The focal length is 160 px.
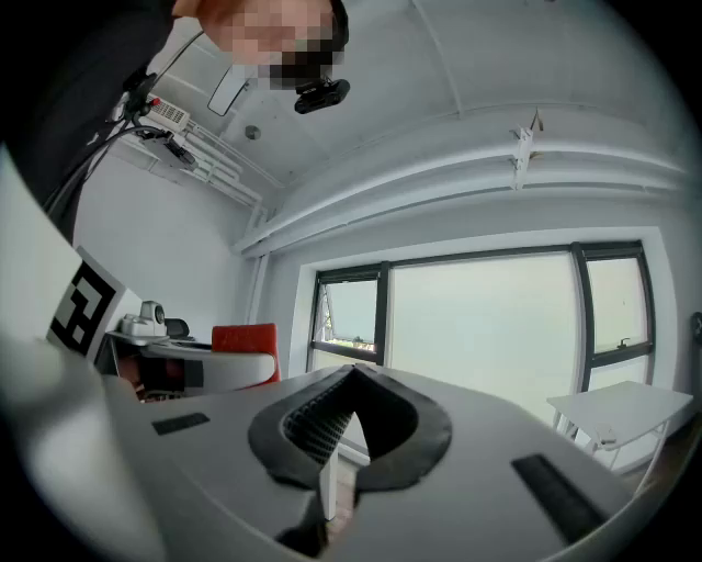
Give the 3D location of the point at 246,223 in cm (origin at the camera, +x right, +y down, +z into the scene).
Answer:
(-161.8, -90.8, 219.2)

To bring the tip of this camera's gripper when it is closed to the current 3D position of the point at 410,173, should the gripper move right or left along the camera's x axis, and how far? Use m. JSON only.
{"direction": "right", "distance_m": 0.320}

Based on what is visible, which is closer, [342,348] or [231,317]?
[342,348]

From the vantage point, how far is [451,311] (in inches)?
47.44

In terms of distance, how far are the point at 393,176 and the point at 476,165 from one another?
48.2cm

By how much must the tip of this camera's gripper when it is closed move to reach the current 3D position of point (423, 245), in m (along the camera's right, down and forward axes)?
(0.522, -0.327, 1.030)

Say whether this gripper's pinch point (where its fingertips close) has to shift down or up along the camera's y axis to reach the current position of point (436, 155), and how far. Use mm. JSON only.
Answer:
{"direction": "up", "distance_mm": 685}

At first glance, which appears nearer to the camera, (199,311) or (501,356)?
(501,356)

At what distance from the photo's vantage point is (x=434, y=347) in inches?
47.88

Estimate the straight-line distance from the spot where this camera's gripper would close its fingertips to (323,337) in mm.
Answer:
1978

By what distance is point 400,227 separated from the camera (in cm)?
123.6

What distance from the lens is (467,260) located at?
1179 millimetres

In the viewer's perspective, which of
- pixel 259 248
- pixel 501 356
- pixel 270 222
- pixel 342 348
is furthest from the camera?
pixel 259 248

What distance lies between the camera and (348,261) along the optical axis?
1618mm

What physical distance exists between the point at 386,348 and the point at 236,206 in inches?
108.08

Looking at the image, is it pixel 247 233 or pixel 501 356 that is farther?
pixel 247 233

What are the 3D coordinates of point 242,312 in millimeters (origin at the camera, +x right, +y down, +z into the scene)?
(-1572, 417, 2108)

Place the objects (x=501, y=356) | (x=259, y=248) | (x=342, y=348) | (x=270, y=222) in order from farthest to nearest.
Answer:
(x=259, y=248) > (x=342, y=348) > (x=270, y=222) > (x=501, y=356)

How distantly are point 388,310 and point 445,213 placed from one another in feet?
2.973

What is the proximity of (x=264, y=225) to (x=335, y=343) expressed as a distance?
1485 mm

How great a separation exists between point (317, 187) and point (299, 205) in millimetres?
829

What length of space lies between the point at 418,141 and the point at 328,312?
2.072m

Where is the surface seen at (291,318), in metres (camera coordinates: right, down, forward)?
(-0.673, 0.390, 1.730)

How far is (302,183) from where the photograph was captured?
2.112 metres

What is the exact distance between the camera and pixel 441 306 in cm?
125.5

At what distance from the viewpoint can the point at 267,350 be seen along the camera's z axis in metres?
0.131

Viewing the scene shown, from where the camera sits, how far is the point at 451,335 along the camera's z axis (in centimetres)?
116.7
